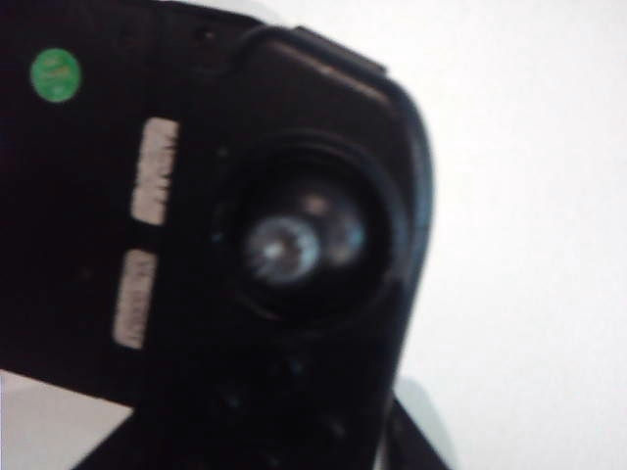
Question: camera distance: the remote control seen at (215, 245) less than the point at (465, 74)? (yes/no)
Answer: yes

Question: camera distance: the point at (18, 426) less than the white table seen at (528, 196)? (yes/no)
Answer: no

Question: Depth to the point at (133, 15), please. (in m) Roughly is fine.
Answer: 0.08 meters

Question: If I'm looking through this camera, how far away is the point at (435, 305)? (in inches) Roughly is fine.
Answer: 4 inches

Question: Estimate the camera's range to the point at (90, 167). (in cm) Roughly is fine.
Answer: 9 centimeters

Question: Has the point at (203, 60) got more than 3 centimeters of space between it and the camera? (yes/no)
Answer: yes

